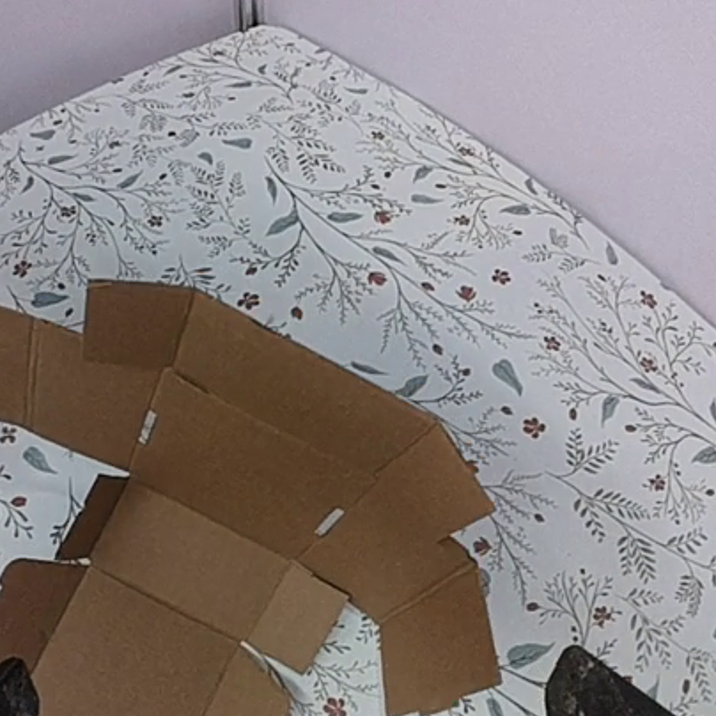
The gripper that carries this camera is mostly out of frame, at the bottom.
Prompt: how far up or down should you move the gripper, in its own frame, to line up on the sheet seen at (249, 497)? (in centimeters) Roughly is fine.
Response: down 10 centimeters

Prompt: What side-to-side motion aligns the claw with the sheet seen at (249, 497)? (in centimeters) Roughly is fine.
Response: left 2 centimeters

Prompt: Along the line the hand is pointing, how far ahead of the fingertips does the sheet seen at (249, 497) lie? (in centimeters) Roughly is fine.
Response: about 20 centimeters

